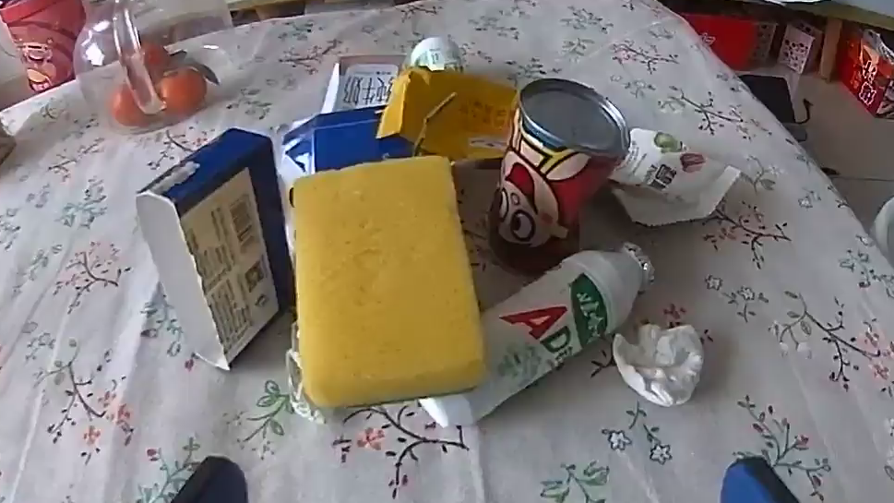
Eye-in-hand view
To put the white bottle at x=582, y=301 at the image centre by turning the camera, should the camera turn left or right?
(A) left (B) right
(B)
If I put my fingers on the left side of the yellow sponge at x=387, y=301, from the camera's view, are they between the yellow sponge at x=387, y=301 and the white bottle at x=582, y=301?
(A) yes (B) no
(B)
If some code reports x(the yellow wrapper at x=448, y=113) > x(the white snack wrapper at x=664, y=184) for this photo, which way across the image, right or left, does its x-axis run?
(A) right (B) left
(B)
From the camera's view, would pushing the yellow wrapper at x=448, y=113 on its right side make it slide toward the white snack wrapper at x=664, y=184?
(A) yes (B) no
(B)
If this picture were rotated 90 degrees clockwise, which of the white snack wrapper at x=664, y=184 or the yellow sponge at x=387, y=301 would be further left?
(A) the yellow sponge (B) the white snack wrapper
(A)
